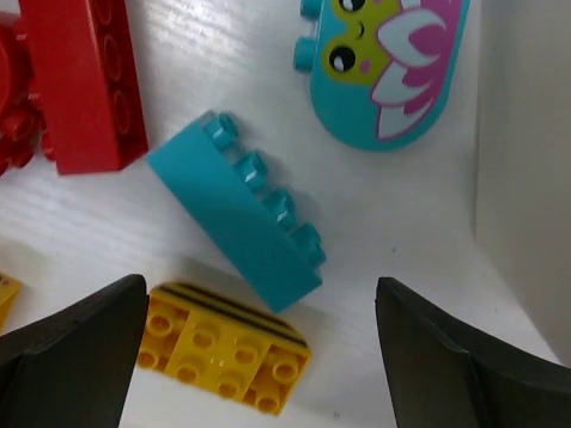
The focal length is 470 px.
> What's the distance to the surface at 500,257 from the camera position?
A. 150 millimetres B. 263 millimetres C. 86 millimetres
A
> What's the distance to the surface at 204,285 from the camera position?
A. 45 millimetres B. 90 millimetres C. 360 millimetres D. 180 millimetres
D
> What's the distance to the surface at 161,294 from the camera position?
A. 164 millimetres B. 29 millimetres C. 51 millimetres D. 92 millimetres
A
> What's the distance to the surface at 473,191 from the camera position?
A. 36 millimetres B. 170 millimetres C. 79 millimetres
B
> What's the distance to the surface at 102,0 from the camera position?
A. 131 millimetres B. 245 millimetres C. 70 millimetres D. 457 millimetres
A
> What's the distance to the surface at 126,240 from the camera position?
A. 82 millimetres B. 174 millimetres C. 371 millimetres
B
